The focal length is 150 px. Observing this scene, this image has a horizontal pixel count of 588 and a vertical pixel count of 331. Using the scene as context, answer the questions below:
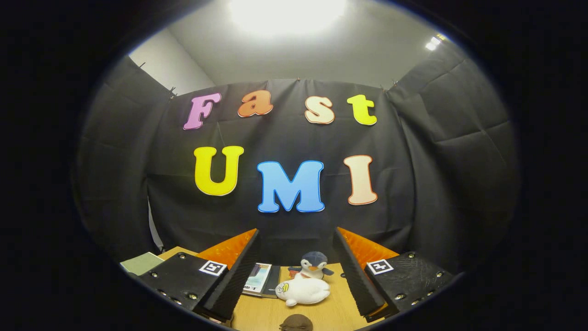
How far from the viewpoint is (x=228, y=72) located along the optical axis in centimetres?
170.6

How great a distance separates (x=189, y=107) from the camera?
88.2cm

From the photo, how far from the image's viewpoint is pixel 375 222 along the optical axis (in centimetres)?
72.1

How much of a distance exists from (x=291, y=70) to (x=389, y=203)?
2284mm

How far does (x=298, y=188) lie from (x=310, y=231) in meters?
0.267

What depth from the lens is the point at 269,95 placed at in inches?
36.02

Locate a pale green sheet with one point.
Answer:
(141, 263)

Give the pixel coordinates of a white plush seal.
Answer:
(303, 290)

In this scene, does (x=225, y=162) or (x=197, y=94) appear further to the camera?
(x=197, y=94)

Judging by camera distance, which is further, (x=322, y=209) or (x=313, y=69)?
(x=313, y=69)

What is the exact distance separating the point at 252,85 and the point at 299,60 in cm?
129.0

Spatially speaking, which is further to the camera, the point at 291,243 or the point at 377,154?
the point at 377,154

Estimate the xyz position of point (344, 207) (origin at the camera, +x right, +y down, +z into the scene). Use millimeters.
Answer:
(241, 217, 756)

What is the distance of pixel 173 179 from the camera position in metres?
0.753

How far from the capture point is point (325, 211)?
755 millimetres

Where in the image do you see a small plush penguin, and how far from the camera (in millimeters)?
[313,265], 436 millimeters

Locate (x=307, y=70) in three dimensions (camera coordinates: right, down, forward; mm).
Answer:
(122, -1720, 1765)

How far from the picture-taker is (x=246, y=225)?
72.7 cm

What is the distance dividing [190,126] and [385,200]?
140.3 centimetres

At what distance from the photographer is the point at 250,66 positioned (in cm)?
166.3

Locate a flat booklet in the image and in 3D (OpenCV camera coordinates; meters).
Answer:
(261, 278), at (-0.155, 0.499, 0.447)

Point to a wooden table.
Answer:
(331, 313)
